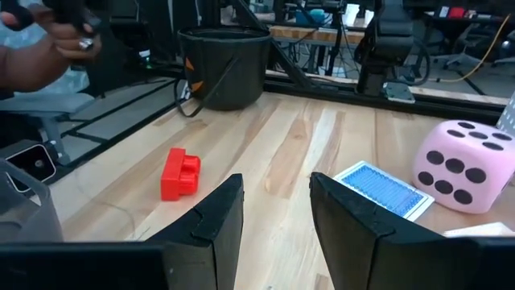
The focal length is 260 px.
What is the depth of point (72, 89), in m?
2.26
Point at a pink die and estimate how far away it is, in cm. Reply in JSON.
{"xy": [465, 164], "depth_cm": 26.4}
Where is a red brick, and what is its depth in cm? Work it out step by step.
Pixel: (179, 174)
Edge pixels: (163, 173), (198, 177)
Size in pixels = √((198 − 163)² + (177 − 173)²) = 35 px
Physical size ≈ 3.9 cm
Distance = focal length × physical size ÷ size in pixels = 260 × 3.9 ÷ 35 = 29.0 cm
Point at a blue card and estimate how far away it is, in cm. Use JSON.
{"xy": [378, 189], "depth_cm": 29.1}
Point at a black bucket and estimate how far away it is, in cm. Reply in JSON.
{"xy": [221, 65], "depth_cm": 43.7}
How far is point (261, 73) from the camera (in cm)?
49.0
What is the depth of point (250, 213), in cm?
28.1
